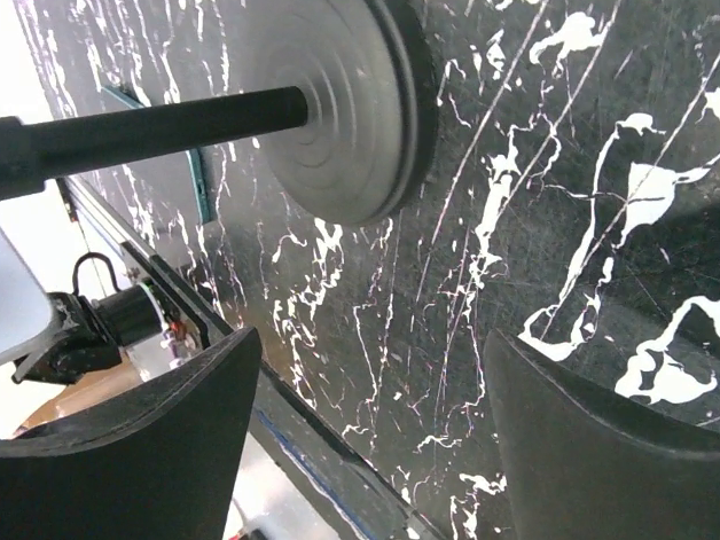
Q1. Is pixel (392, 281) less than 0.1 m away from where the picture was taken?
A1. No

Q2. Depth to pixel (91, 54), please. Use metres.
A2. 0.434

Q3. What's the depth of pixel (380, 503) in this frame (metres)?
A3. 0.366

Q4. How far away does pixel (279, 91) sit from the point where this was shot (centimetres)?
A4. 19.6

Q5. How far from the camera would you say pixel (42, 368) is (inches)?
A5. 19.0

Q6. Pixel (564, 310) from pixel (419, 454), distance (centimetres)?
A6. 15.3

